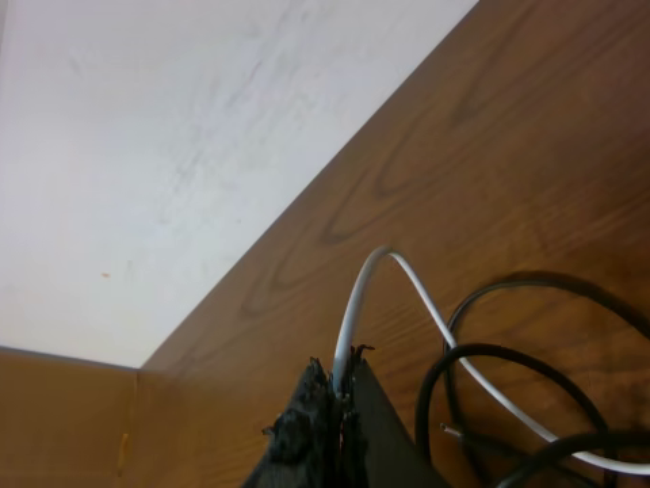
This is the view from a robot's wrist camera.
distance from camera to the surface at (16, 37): 40.6 centimetres.
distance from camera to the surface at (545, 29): 33.2 centimetres.
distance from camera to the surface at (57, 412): 85.8 centimetres.
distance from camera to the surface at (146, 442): 79.5 centimetres.
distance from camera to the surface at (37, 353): 89.2 centimetres.
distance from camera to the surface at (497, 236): 31.0 centimetres.
